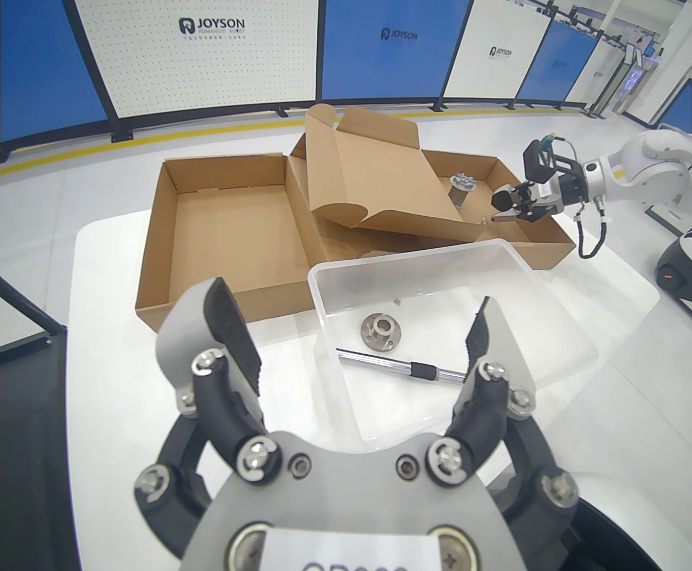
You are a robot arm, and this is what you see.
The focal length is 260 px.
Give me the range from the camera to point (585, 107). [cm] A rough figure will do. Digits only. 379
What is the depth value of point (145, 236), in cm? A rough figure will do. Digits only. 43
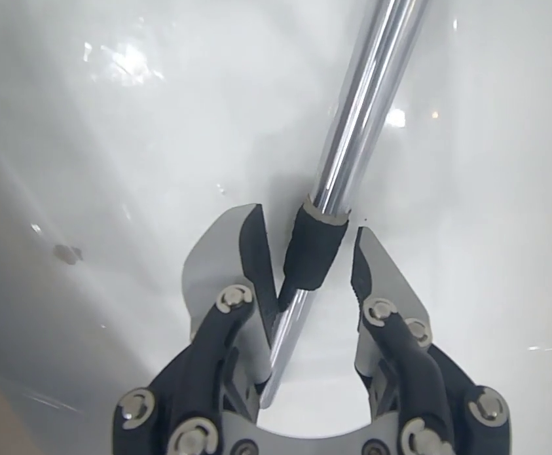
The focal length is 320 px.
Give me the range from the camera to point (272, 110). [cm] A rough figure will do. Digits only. 11
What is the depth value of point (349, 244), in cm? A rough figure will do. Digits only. 15
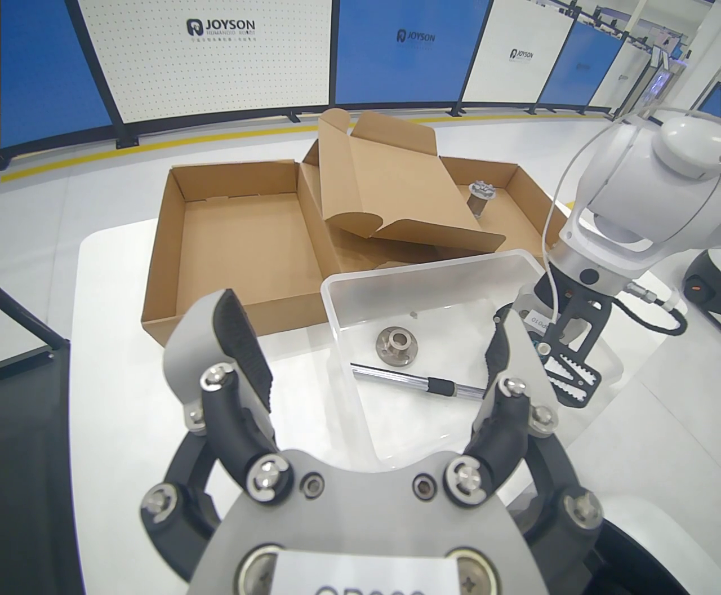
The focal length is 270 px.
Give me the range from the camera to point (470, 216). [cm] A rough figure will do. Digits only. 46
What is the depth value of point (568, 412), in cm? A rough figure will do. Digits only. 34
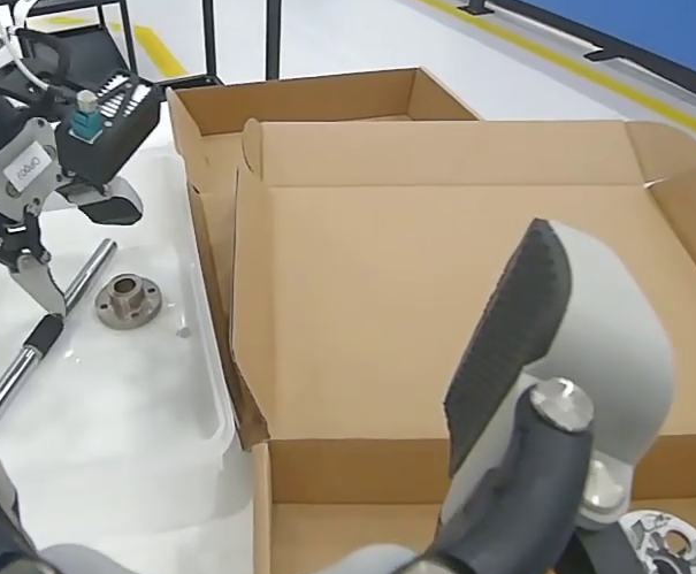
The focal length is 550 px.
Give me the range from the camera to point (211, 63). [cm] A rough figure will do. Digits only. 117
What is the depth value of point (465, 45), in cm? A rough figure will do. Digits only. 223
